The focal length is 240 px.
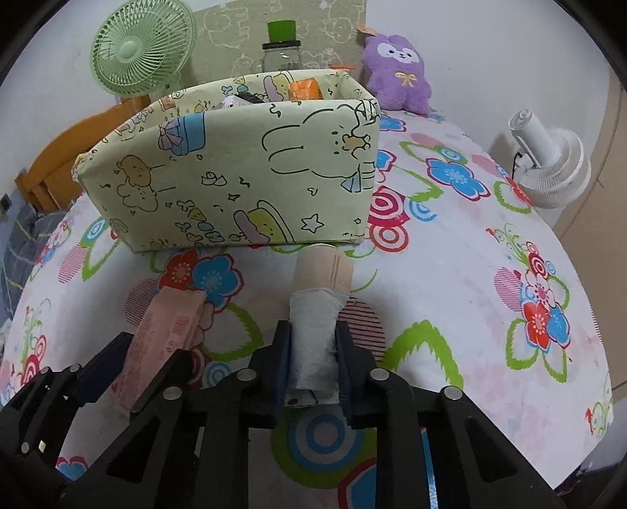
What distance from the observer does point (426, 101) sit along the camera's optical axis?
0.356m

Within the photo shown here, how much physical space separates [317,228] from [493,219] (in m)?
0.177

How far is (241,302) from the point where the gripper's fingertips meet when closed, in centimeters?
4.8

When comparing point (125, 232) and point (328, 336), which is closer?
point (328, 336)

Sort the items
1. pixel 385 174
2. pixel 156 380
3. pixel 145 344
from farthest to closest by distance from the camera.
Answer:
pixel 385 174
pixel 145 344
pixel 156 380

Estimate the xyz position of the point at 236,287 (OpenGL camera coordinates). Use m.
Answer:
(-0.047, -0.012, -0.147)

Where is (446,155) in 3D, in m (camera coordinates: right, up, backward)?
(0.178, 0.148, -0.256)

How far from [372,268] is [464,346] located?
0.255 ft

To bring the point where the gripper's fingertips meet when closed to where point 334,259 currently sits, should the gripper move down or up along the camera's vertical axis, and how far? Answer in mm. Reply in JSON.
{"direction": "up", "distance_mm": 42}

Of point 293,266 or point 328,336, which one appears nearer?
point 328,336

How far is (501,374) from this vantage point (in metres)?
0.101

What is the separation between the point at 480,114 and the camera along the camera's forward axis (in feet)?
1.513

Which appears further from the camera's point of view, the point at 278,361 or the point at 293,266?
the point at 293,266

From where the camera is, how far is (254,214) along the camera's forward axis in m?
0.137

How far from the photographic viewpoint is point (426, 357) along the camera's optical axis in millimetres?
115

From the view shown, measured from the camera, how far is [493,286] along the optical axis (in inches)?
5.46

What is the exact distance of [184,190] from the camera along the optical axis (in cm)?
12.0

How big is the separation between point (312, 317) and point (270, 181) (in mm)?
72

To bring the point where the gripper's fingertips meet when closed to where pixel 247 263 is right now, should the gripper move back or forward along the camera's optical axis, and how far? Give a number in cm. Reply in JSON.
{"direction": "forward", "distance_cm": 2.8}

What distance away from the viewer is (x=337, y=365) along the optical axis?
9.8cm

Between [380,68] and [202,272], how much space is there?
47.9cm

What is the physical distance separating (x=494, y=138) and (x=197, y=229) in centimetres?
83.5

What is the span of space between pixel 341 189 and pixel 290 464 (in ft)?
0.468

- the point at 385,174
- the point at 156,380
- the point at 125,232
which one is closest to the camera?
the point at 156,380

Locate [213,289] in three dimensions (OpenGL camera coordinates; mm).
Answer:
(-64, -13, -147)

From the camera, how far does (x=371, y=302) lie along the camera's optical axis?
0.138 m

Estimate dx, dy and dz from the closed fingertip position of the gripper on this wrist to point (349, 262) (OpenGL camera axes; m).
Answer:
(0.021, 0.040, -0.011)
